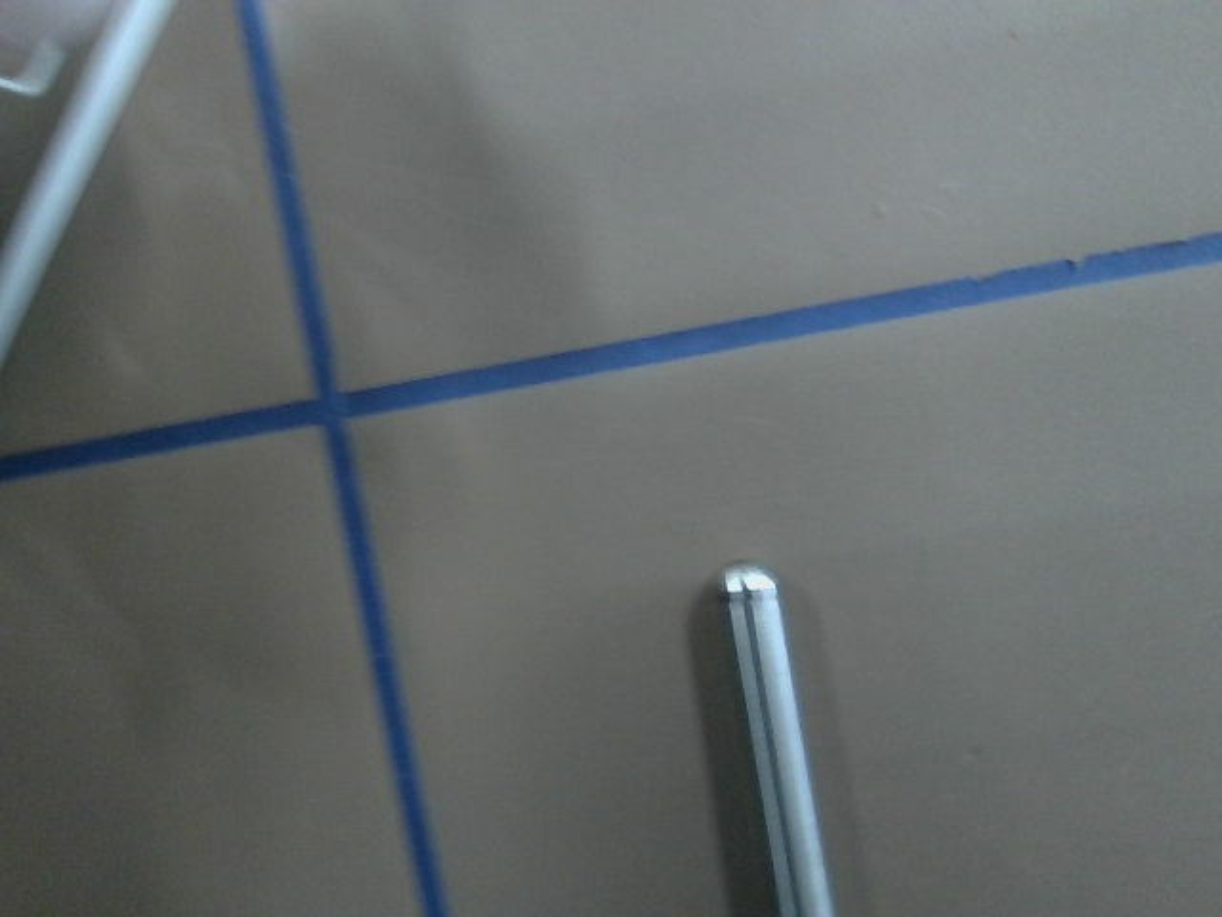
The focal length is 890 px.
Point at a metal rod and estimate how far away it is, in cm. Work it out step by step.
Position in the image: (753, 600)
Edges: (753, 745), (800, 737)
Span in the image = √((800 - 753)² + (745 - 737)²) = 48 px
Actual span ≈ 1.7 cm
Distance from the camera = focal length × actual span / span in the image = 890 × 1.7 / 48 = 31.5 cm
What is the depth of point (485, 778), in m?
0.33
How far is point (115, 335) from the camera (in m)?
0.33
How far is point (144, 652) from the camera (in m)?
0.34
